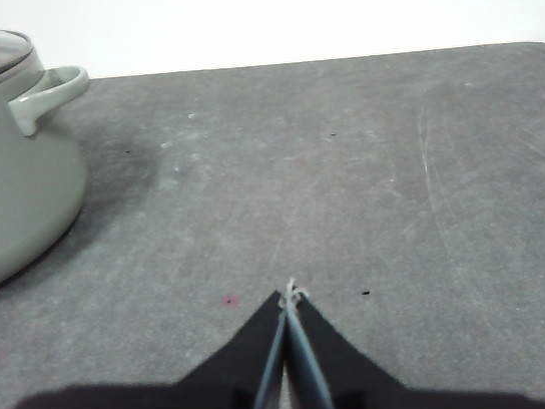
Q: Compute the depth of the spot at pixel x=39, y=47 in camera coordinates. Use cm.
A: Close to 72.8 cm.
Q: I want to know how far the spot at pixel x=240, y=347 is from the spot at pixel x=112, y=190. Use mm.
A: The distance is about 369 mm.
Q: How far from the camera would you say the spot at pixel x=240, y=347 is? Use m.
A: Its depth is about 0.093 m.
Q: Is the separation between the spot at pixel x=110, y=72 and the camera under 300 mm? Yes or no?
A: No
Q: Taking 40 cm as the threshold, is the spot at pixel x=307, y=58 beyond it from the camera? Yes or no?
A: Yes
